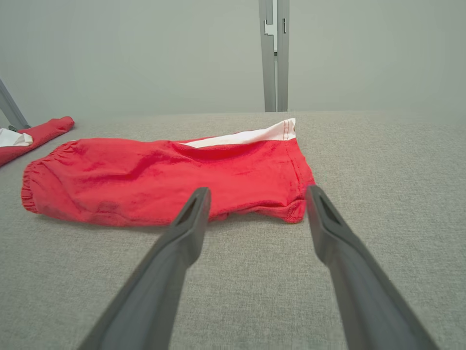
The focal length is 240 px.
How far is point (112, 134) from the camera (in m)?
0.434
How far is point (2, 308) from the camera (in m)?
0.201
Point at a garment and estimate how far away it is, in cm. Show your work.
Position in the image: (108, 181)
Edges: (22, 197), (310, 169)
Size in the image = sqrt((310 - 22)^2 + (197 - 169)^2) = 289 px
True size: about 32.3 cm
Depth = focal length * true size / size in the image = 240 * 32.3 / 289 = 26.8 cm
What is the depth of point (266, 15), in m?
0.635
